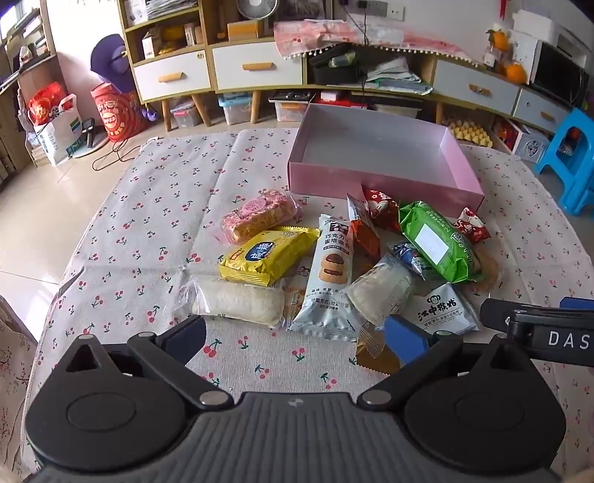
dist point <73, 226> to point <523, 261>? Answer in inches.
52.3
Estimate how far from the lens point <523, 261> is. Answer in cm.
26.7
